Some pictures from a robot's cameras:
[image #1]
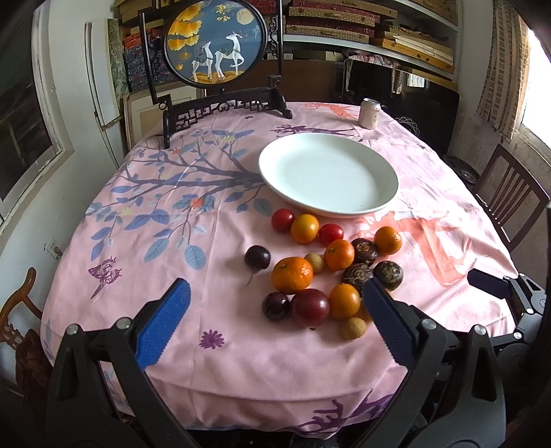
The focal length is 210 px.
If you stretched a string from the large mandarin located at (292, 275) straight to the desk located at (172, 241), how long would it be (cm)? 18.1 cm
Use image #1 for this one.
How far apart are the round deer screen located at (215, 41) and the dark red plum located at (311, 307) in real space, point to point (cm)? 64.1 cm
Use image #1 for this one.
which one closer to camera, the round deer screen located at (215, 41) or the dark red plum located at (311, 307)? the dark red plum
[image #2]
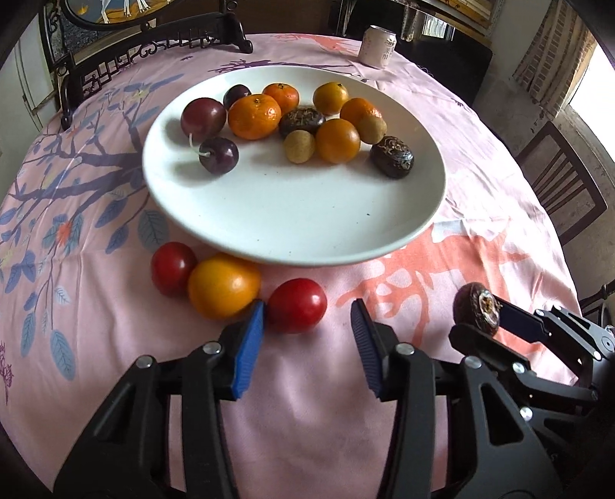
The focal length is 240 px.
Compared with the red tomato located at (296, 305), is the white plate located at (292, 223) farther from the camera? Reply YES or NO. YES
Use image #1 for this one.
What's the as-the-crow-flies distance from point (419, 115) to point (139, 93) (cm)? 193.6 cm
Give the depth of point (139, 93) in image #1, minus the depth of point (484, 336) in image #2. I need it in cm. 94.7 cm
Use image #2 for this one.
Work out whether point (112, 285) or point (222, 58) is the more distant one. point (222, 58)
